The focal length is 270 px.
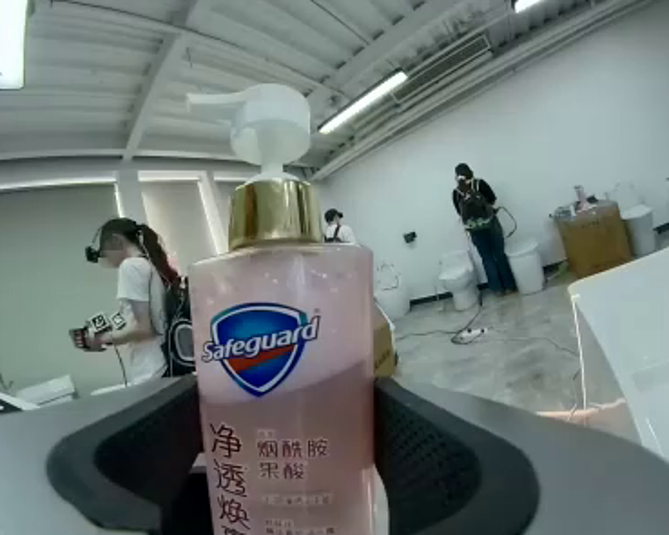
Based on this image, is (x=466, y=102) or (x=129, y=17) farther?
(x=466, y=102)

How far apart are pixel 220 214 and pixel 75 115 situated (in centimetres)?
181.9

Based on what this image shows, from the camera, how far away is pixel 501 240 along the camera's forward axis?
2932mm

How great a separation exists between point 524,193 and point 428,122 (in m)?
1.582

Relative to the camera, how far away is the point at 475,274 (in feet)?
11.194

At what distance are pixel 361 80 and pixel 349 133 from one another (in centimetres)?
116.8

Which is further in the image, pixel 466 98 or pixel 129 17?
pixel 466 98

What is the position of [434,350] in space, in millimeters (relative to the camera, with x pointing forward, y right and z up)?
(2393, 894, -740)

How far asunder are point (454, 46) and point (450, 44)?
4.3cm

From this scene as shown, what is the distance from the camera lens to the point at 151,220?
2.405 metres

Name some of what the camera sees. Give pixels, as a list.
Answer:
- bottle (283, 410)

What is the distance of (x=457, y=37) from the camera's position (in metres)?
2.335

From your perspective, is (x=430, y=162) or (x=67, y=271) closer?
(x=67, y=271)

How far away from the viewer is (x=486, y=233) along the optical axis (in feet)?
9.572

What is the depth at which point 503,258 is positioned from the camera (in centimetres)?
295.8

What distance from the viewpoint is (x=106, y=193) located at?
2.071 m

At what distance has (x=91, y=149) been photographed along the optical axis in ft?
5.654

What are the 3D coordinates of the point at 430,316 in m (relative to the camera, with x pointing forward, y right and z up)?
(3.435, 1.215, -0.618)
